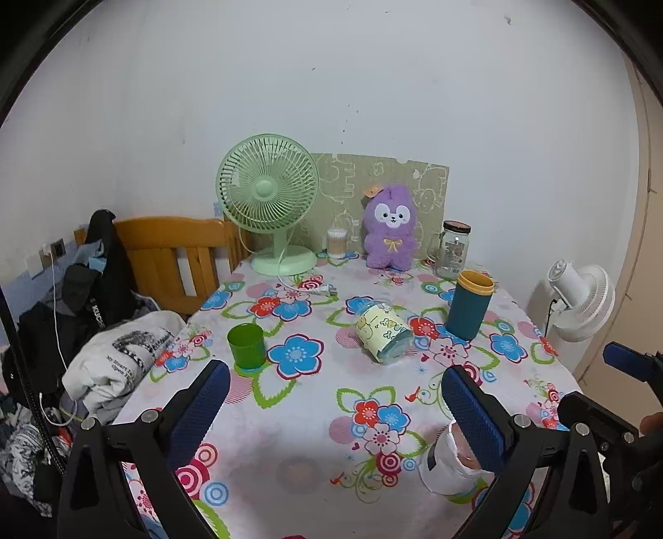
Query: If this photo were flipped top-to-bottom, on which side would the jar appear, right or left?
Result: Right.
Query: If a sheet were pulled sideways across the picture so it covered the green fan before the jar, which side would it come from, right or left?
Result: Left.
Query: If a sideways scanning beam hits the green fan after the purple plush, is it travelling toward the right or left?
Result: Left.
